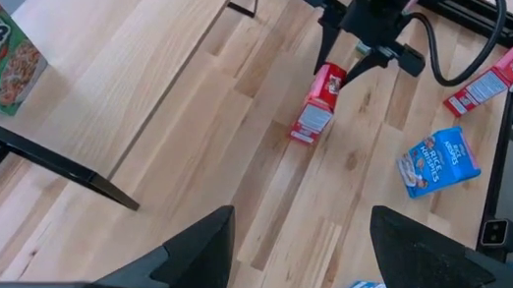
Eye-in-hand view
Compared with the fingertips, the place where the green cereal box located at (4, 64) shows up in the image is higher.
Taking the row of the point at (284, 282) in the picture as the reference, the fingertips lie above it.
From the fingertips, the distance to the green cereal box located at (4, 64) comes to 13.7 in.
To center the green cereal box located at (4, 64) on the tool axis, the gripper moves 10.6 in to the left and 1.7 in up.
